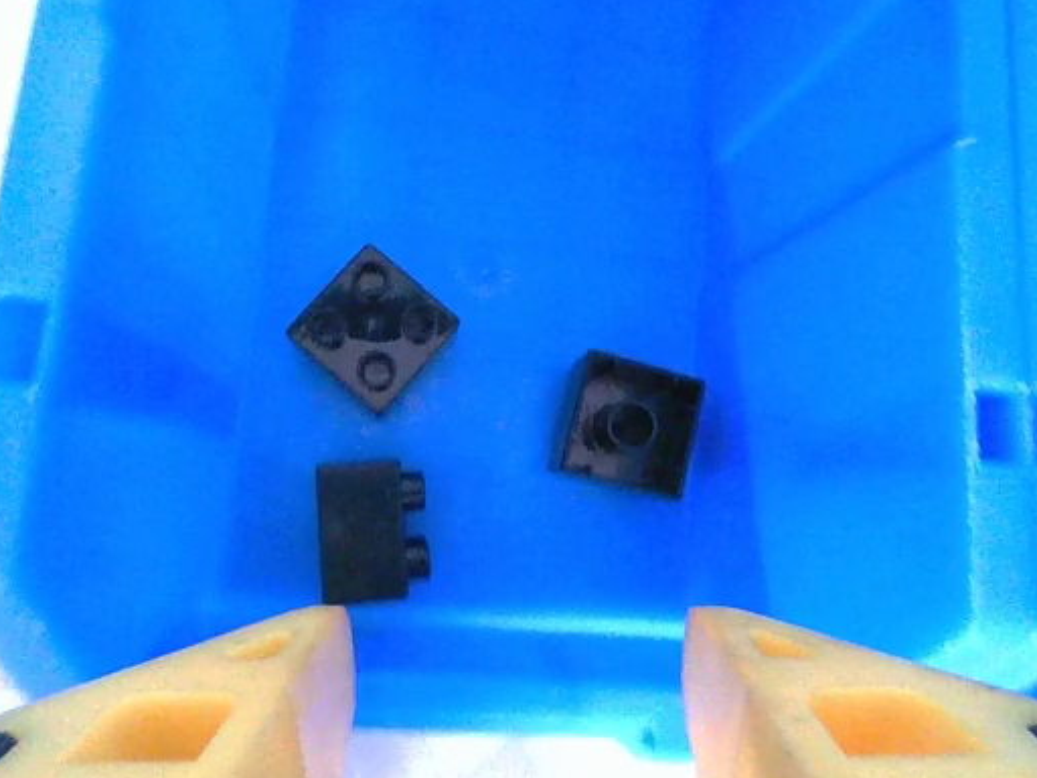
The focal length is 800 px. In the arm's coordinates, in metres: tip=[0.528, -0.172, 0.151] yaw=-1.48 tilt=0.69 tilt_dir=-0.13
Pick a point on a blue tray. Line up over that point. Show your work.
Blue tray: at (718, 124)
Where the gripper would land: (434, 585)
Error right in the picture ≈ 0.082 m
Error up in the picture ≈ 0.131 m
Picture right, in the arm's axes = (cos(yaw), sin(yaw)) = (cos(-1.48), sin(-1.48)) = (0.091, -0.996)
Picture up, in the arm's axes = (-sin(yaw), cos(yaw)) = (0.996, 0.091)
Move = error right · picture right + error up · picture up = 0.082 · (0.091, -0.996) + 0.131 · (0.996, 0.091) = (0.138, -0.070) m
New position = tip + move = (0.528, -0.172) + (0.138, -0.070) = (0.666, -0.242) m
Distance to move = √(0.138² + (-0.070)²) = 0.155 m
Lined up before moving (within 0.02 m)? 0.155 ≥ 0.02, so no
